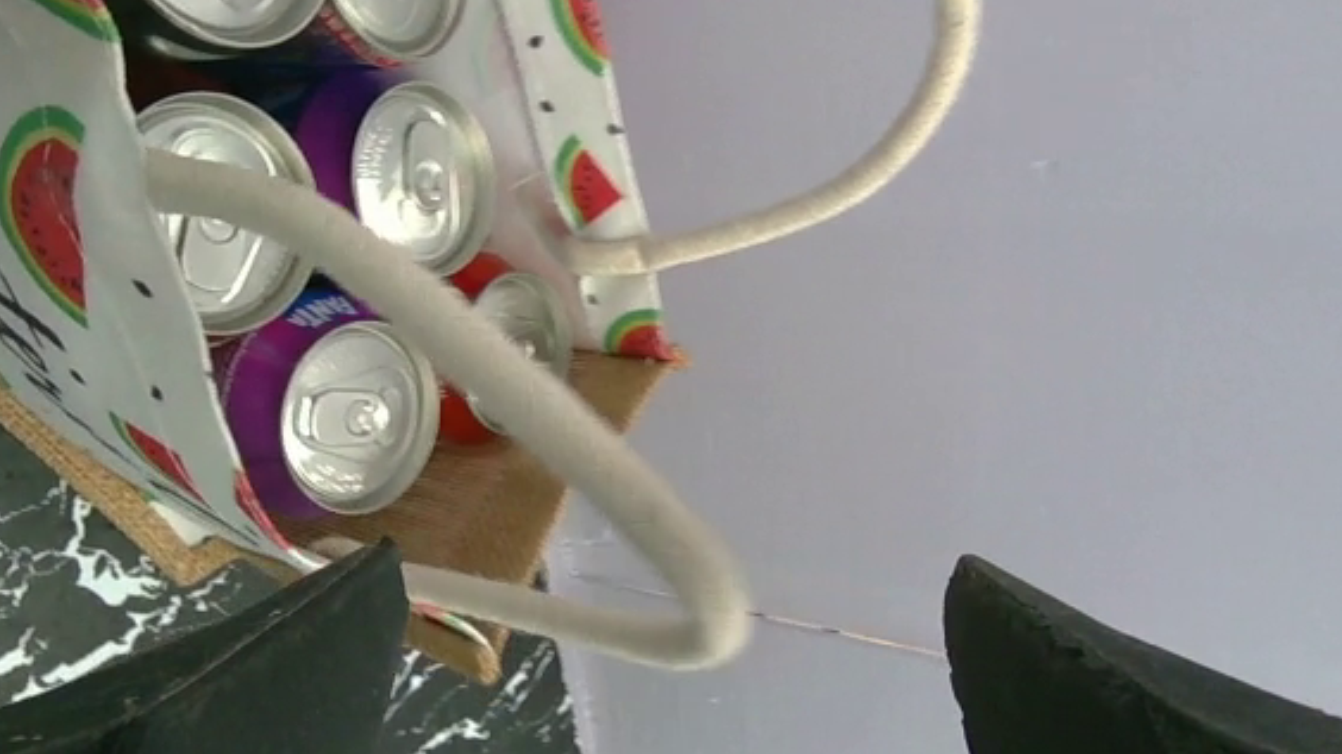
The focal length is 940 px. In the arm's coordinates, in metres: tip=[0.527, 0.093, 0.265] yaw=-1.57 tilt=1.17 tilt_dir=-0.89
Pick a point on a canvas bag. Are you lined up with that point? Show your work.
Canvas bag: pixel (117, 407)
Spot straight below the gripper: (235, 486)
Gap right in the image ≈ -0.008 m
Gap up in the image ≈ 0.016 m
Image right, in the arm's axes = (cos(yaw), sin(yaw)) = (cos(-1.57), sin(-1.57)) = (0.001, -1.000)
Image up, in the arm's axes = (-sin(yaw), cos(yaw)) = (1.000, 0.001)
Move = gap right × image right + gap up × image up = -0.008 × (0.001, -1.000) + 0.016 × (1.000, 0.001) = (0.016, 0.008) m
Goal = tip + move = (0.527, 0.093) + (0.016, 0.008) = (0.543, 0.101) m
Length of the move = √(0.016² + 0.008²) = 0.018 m
Lined up (within 0.02 m)? 0.018 < 0.02, so yes
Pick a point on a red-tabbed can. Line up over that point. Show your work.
Red-tabbed can: pixel (519, 300)
Spot straight below the gripper: (235, 486)
Gap right in the image ≈ 0.124 m
Gap up in the image ≈ 0.029 m
Image right, in the arm's axes = (cos(yaw), sin(yaw)) = (cos(-1.57), sin(-1.57)) = (0.001, -1.000)
Image up, in the arm's axes = (-sin(yaw), cos(yaw)) = (1.000, 0.001)
Move = gap right × image right + gap up × image up = 0.124 × (0.001, -1.000) + 0.029 × (1.000, 0.001) = (0.029, -0.124) m
Goal = tip + move = (0.527, 0.093) + (0.029, -0.124) = (0.556, -0.031) m
Length of the move = √(0.029² + (-0.124)²) = 0.127 m
Lined up before moving (within 0.02 m)? 0.127 ≥ 0.02, so no
